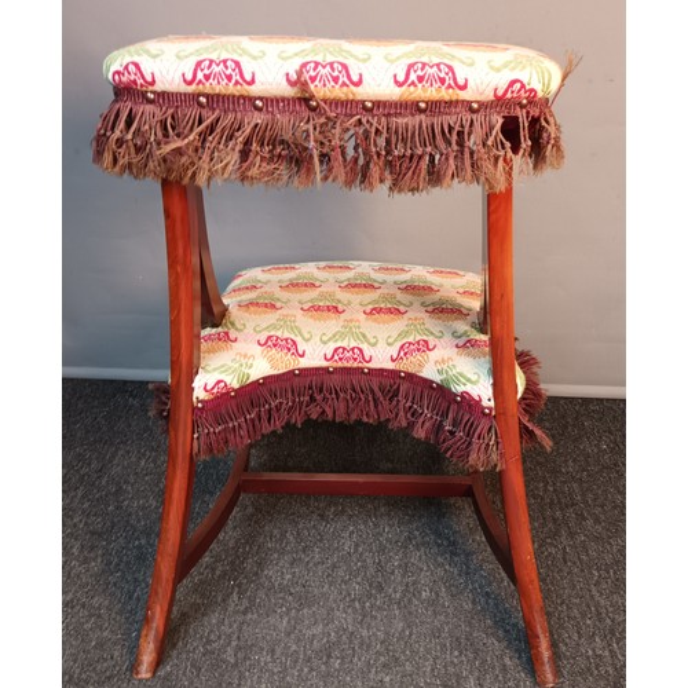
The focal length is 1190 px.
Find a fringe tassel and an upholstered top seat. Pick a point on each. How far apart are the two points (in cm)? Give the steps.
Fringe tassel: pixel (328, 142), depth ~ 122.0 cm
Upholstered top seat: pixel (329, 110), depth ~ 121.3 cm
Offset across the image ~ 3.1 cm
Depth offset = 122.0 - 121.3 = 0.7 cm
Distance = sqrt(offset across the image**2 + depth offset**2) = sqrt(3.1**2 + 0.7**2) = 3.2 cm
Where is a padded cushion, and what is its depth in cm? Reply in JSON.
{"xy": [335, 69], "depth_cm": 119.5}
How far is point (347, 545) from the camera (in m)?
1.685
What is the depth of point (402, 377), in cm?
147.5
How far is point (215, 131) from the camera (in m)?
1.225
